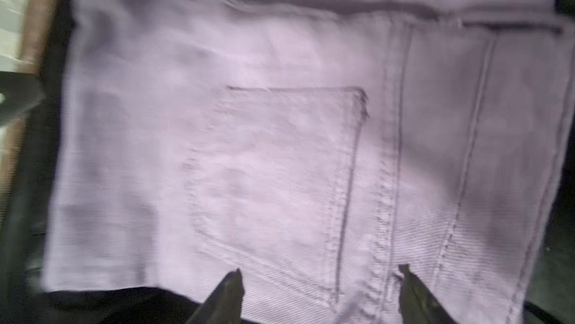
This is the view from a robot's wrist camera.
teleop check: sideways distance from claw to the purple cloth @ [299, 143], in centimetres? Answer in JSON. Count right as positive.
Answer: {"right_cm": -1.0}
how much further forward from the fingertips to the purple cloth @ [299, 143]
Answer in centimetres. Answer in JSON.
Answer: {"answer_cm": 9.6}
